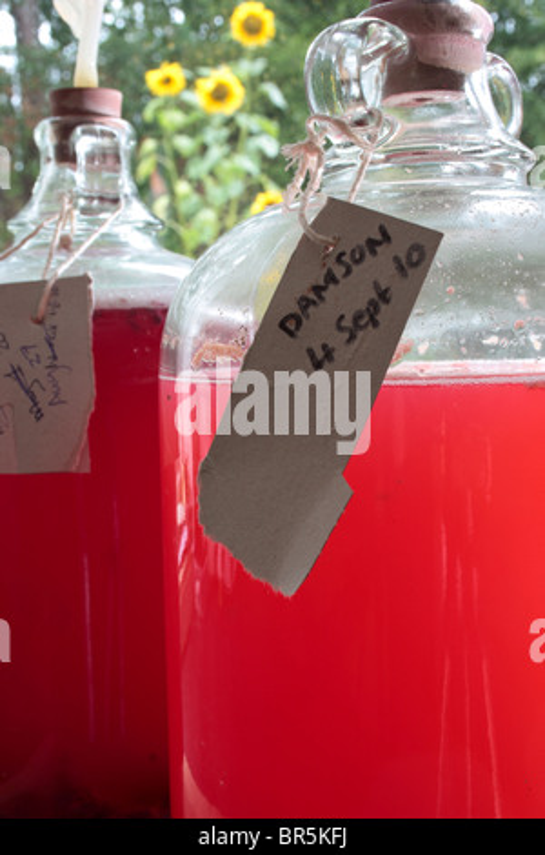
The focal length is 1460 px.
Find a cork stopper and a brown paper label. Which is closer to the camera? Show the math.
Cork stopper: at (80, 115), depth ≈ 62.9 cm
Brown paper label: at (317, 348), depth ≈ 45.8 cm
Comparison: 45.8 < 62.9
Closer to the camera: brown paper label
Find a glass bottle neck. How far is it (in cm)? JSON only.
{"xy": [442, 140], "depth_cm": 52.0}
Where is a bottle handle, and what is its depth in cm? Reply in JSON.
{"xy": [505, 93], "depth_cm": 54.7}
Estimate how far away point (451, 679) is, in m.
0.483
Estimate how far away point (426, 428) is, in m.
0.480
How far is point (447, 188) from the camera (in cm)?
51.2
